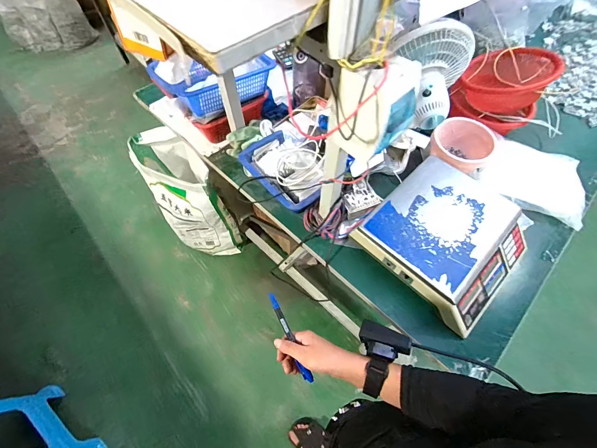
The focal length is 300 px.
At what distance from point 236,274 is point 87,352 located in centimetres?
64.8

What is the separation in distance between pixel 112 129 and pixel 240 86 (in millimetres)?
1406

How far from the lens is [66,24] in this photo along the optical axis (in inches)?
78.71

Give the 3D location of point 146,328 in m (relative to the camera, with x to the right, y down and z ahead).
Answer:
(-0.627, 0.432, 1.227)

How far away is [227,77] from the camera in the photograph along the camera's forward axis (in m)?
0.636

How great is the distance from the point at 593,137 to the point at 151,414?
1711mm

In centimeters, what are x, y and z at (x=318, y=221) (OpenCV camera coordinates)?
(4.8, -0.7, 70.1)

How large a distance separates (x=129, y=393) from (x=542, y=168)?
153.7 centimetres

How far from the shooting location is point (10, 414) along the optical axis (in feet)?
2.865

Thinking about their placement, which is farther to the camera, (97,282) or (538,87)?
(97,282)

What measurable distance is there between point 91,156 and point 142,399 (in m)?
1.277

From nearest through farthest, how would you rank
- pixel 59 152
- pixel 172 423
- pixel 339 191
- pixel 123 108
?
pixel 339 191 < pixel 172 423 < pixel 59 152 < pixel 123 108

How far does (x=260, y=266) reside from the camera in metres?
1.336

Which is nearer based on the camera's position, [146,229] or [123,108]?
[146,229]

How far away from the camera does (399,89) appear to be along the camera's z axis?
13.83 inches

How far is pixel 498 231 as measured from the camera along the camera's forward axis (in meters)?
0.602

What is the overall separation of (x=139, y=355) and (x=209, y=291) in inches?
13.90

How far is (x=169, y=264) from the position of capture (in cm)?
138.7

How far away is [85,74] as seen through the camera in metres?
1.956

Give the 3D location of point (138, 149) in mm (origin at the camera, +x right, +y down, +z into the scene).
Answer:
(-567, -264, 1054)

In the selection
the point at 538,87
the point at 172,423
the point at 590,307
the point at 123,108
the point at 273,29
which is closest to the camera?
the point at 273,29

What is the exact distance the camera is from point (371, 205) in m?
0.701

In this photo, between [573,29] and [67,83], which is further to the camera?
[67,83]
